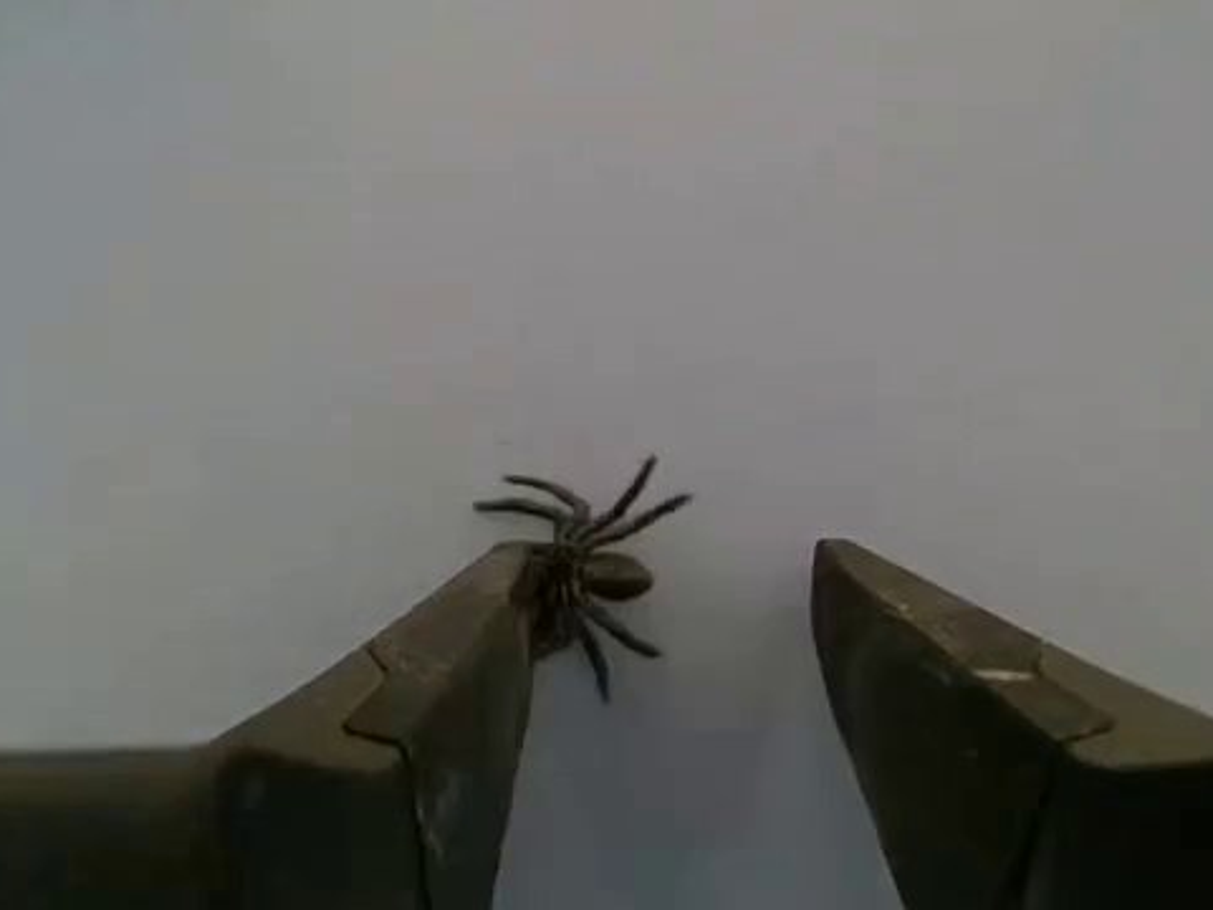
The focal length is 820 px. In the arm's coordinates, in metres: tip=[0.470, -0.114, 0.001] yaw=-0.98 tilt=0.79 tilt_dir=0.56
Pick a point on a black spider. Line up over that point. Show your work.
Black spider: pixel (582, 567)
Where the gripper would land: (668, 590)
Gap right in the picture ≈ -0.011 m
Gap up in the picture ≈ 0.003 m
Picture right, in the arm's axes = (cos(yaw), sin(yaw)) = (cos(-0.98), sin(-0.98)) = (0.557, -0.830)
Picture up, in the arm's axes = (-sin(yaw), cos(yaw)) = (0.830, 0.557)
Move = gap right * picture right + gap up * picture up = -0.011 * (0.557, -0.830) + 0.003 * (0.830, 0.557) = (-0.004, 0.011) m
Goal = tip + move = (0.470, -0.114) + (-0.004, 0.011) = (0.466, -0.103) m
Length of the move = sqrt((-0.004)^2 + 0.011^2) = 0.012 m
Lined up before moving (within 0.02 m)? 0.012 < 0.02, so yes
